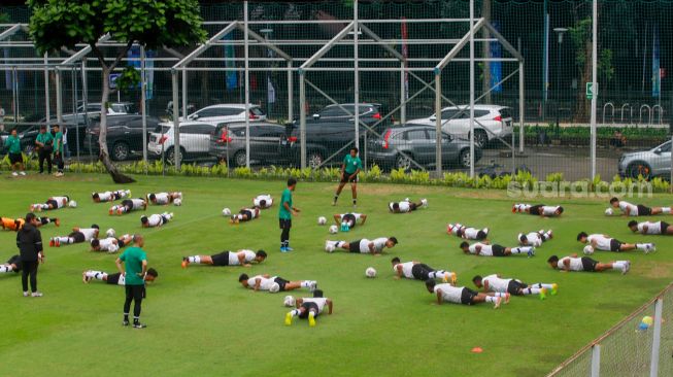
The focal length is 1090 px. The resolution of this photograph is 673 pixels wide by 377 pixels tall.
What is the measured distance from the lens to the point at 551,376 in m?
10.5

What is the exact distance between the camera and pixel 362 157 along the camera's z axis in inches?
1457

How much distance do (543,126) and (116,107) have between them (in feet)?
63.5

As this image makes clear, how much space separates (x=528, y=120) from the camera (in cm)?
3675

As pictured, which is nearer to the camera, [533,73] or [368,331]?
[368,331]

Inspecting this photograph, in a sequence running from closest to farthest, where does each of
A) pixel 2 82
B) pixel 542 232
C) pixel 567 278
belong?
pixel 567 278
pixel 542 232
pixel 2 82

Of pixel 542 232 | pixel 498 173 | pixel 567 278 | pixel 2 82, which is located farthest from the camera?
pixel 2 82

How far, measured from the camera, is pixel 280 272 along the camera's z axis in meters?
22.2

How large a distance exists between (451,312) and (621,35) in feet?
65.0

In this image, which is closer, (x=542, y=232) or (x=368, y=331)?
(x=368, y=331)

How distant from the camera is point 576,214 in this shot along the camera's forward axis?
95.0ft

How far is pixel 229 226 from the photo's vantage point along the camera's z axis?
27766 millimetres

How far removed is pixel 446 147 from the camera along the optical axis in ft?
118

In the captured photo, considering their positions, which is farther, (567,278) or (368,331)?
(567,278)

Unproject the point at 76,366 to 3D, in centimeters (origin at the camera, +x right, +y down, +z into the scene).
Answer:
(-378, 259, 1593)

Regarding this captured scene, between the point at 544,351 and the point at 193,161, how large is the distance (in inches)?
943

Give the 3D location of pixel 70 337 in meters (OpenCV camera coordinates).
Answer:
(-4.27, 2.39, 17.56)

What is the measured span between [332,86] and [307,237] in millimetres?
13106

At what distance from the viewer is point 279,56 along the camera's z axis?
40938 millimetres

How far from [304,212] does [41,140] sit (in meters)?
12.0

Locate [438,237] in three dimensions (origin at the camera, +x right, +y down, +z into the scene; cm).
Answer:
(242, 116, 2594)

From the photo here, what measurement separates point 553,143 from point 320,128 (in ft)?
25.8

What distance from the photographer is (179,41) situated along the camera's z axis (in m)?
34.7
